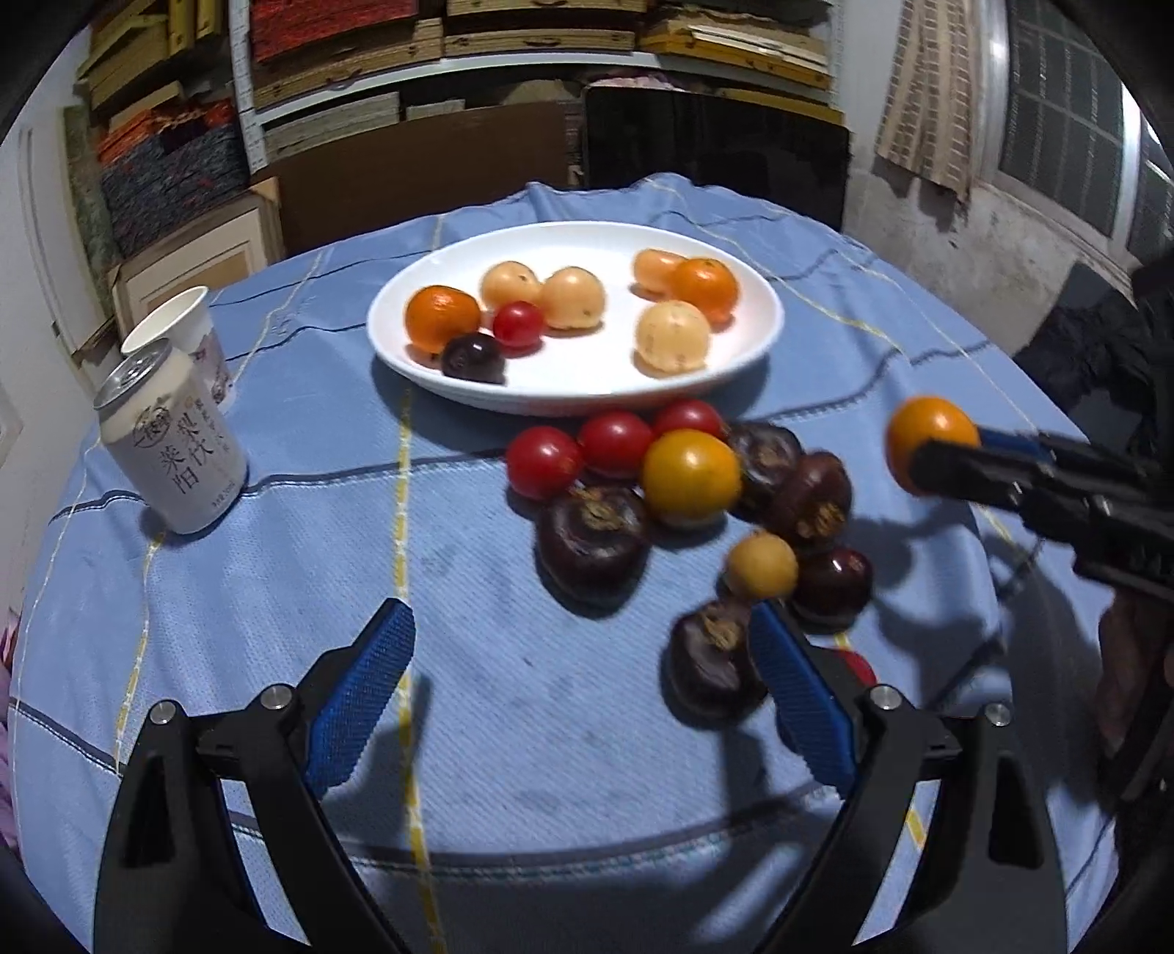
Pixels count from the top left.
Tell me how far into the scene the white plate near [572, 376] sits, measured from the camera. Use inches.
about 9.3 in
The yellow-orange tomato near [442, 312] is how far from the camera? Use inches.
about 8.7 in
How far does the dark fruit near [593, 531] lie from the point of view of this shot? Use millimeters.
about 152 mm
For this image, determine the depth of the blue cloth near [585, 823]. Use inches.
about 4.2 in
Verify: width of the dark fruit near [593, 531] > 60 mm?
nope
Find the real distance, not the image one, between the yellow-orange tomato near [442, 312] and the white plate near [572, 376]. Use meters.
about 0.078 m
